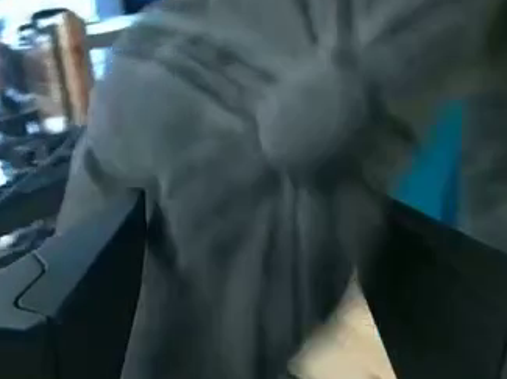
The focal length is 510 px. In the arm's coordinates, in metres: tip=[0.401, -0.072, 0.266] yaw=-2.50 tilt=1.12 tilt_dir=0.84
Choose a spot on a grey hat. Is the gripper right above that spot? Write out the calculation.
Grey hat: pixel (290, 147)
Where the gripper would land: (260, 218)
Offset right in the picture ~ 0.007 m
Offset up in the picture ~ 0.022 m
Picture right, in the arm's axes = (cos(yaw), sin(yaw)) = (cos(-2.50), sin(-2.50)) = (-0.801, -0.598)
Picture up, in the arm's axes = (-sin(yaw), cos(yaw)) = (0.598, -0.801)
Move = offset right * picture right + offset up * picture up = 0.007 * (-0.801, -0.598) + 0.022 * (0.598, -0.801) = (0.008, -0.022) m
Target = tip + move = (0.401, -0.072) + (0.008, -0.022) = (0.409, -0.094) m
Distance to move = sqrt(0.008**2 + (-0.022)**2) = 0.023 m
Lined up (within 0.02 m)? 0.023 >= 0.02, so no
